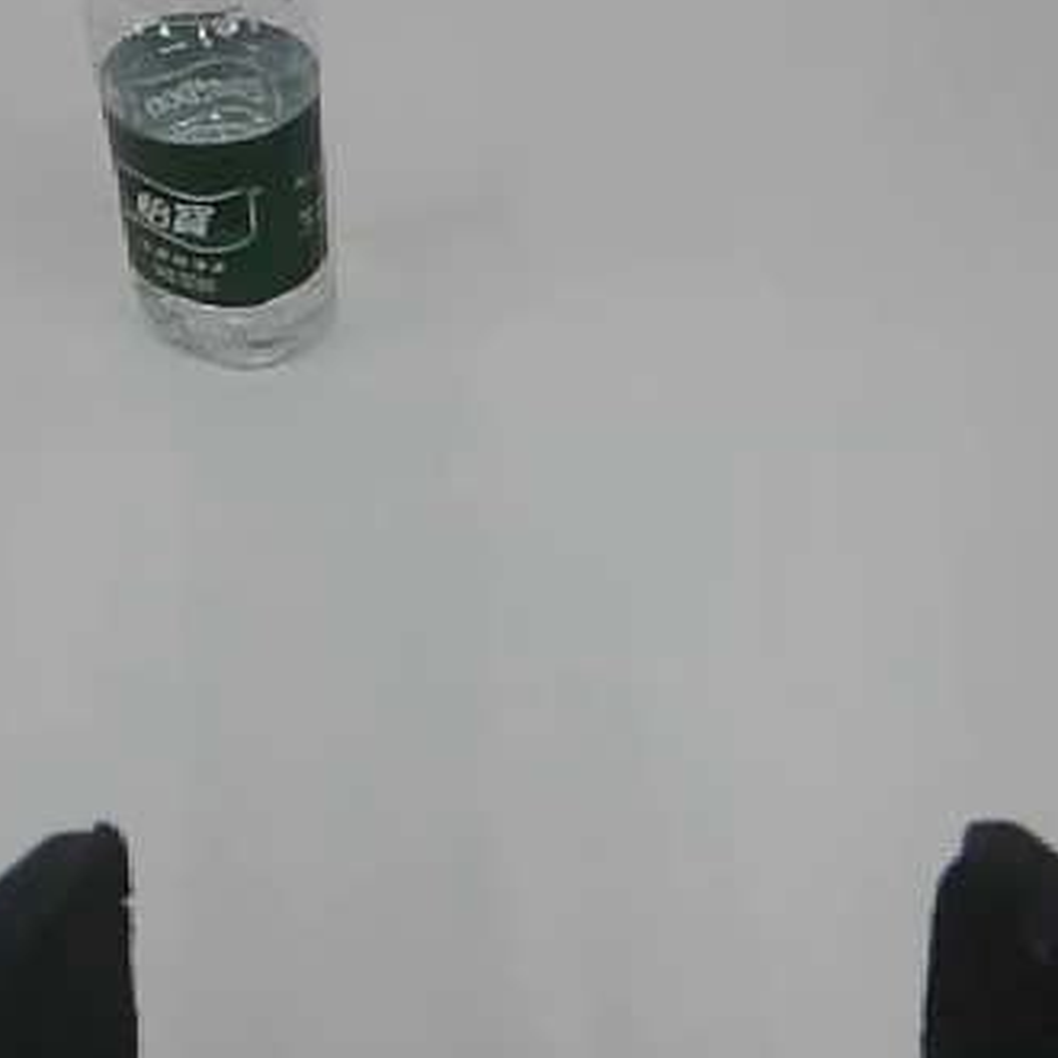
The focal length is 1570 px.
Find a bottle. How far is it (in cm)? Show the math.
Pixel: (216, 107)
Endpoints: (100, 108), (320, 91)
Span in the image = sqrt((320 - 100)^2 + (108 - 91)^2) = 221 px
Physical span ≈ 5.7 cm
Distance = focal length * physical span / span in the image = 1570 * 5.7 / 221 = 40.5 cm
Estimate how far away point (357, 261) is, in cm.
50.2
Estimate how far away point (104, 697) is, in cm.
39.1
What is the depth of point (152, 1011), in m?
0.34
